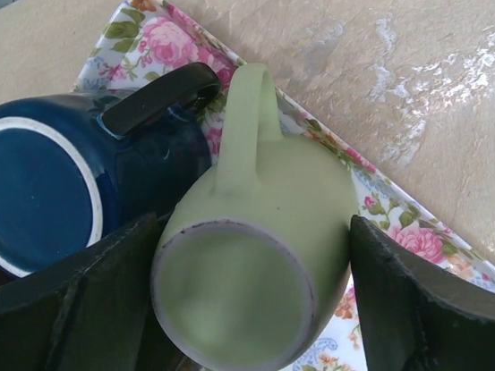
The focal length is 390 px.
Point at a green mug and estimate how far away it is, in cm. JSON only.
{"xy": [251, 268], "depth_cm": 11.6}
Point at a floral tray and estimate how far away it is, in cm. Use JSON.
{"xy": [153, 39], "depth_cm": 21.8}
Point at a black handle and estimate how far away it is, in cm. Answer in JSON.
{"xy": [188, 87], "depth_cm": 16.9}
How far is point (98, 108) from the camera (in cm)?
15.8
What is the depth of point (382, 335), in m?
0.101
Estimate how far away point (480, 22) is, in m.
0.183
